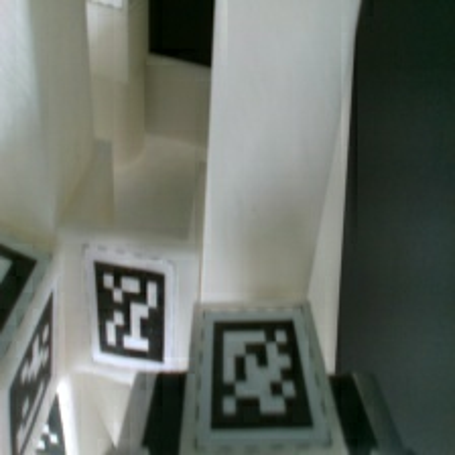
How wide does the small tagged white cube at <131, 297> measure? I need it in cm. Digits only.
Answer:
2.4
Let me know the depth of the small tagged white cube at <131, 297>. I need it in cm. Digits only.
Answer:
9.1
